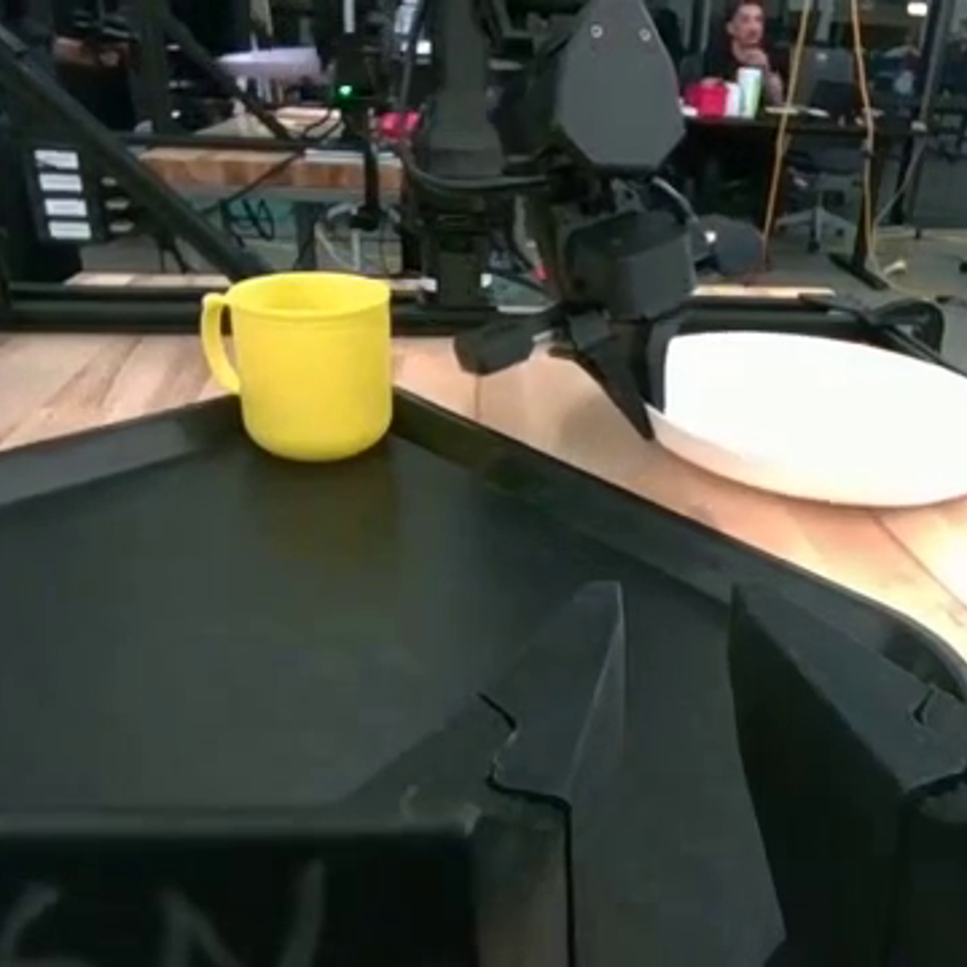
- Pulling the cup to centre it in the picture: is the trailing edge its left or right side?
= left
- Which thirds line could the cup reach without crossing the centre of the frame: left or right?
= left
